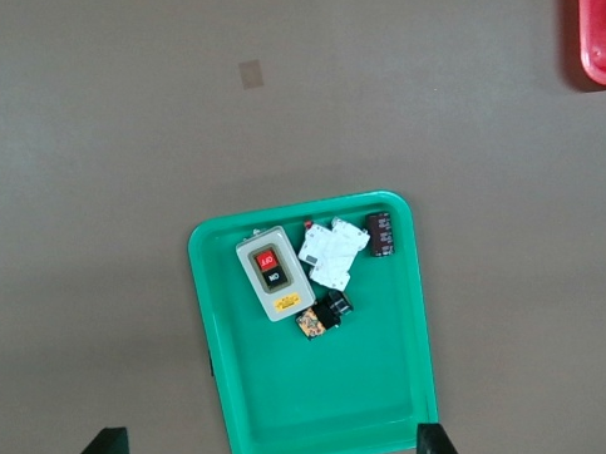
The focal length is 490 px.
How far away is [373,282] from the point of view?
23.71 inches

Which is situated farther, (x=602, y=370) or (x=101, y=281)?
(x=602, y=370)

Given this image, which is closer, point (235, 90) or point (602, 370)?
point (235, 90)

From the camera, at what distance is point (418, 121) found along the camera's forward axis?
584mm

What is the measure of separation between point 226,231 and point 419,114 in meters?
0.268

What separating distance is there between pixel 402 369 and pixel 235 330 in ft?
0.721

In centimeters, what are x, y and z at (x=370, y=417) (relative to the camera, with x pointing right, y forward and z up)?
(8.9, 62.5, -25.0)

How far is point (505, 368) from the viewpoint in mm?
628

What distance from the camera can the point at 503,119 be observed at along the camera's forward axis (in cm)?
58.7

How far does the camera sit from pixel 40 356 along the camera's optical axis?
60.4 cm

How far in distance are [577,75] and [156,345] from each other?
611 millimetres

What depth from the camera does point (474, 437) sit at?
63.9 centimetres

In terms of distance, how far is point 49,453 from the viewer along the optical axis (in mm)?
620

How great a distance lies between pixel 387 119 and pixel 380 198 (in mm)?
95

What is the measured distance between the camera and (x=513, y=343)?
24.57 inches

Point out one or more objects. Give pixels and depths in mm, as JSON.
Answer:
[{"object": "green tray", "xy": [315, 408], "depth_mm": 622}]

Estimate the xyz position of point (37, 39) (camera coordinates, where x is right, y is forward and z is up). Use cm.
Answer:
(-30.0, 55.7, 21.1)

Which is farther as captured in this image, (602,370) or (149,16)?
(602,370)
